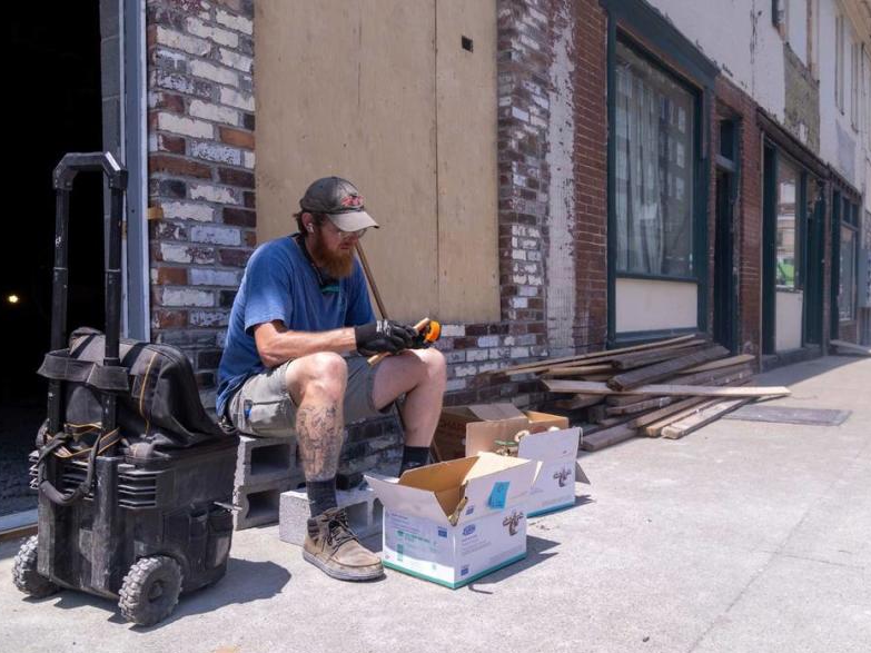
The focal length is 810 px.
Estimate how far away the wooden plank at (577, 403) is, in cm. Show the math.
Endpoints: (557, 407), (602, 396)
Actual size ≈ 35.2 cm
Size in the image = √((602 - 557)² + (407 - 396)²) = 46 px
Depth = focal length · actual size / size in the image = 810 · 35.2 / 46 = 619.8 cm
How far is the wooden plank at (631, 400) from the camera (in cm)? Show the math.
Endpoints: (607, 402), (650, 397)
Actual size ≈ 34.2 cm
Size in the image = √((650 - 607)² + (402 - 397)²) = 43 px
Depth = focal length · actual size / size in the image = 810 · 34.2 / 43 = 644.2 cm
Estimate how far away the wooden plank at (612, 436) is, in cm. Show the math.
Endpoints: (581, 447), (636, 430)
Actual size ≈ 41.0 cm
Size in the image = √((636 - 581)² + (447 - 430)²) = 58 px
Depth = focal length · actual size / size in the image = 810 · 41.0 / 58 = 572.6 cm
